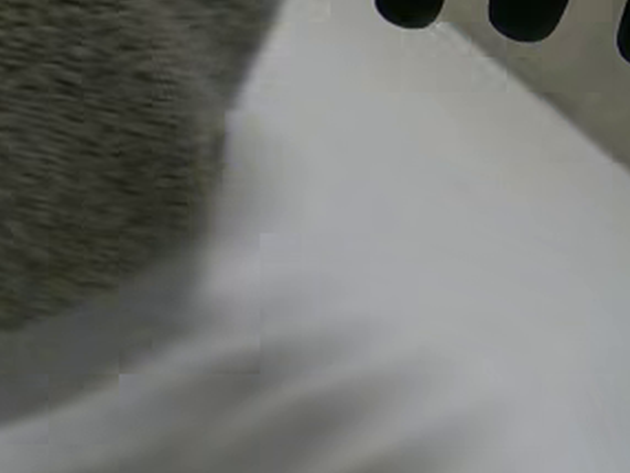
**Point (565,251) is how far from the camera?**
I'd say 456 millimetres.

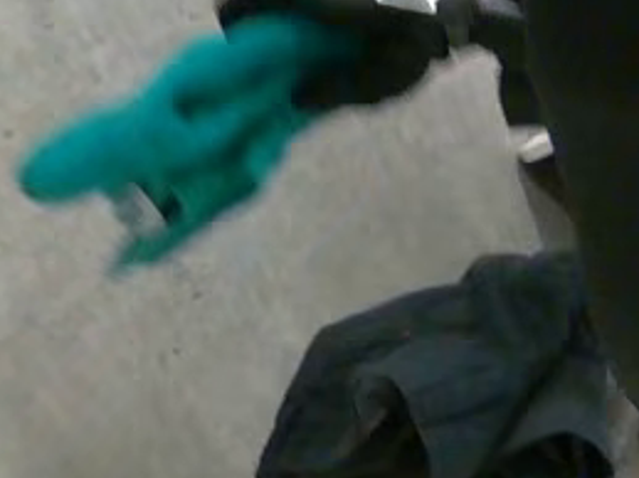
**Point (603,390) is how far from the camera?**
I'd say 527 millimetres.

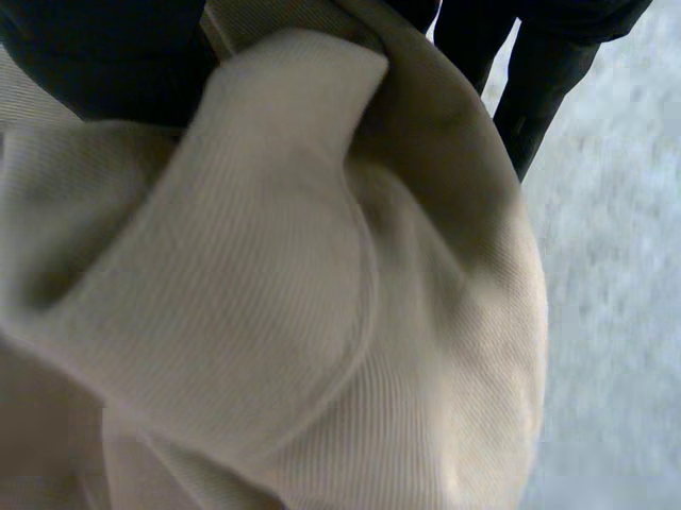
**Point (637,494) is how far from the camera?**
I'd say 455 millimetres.

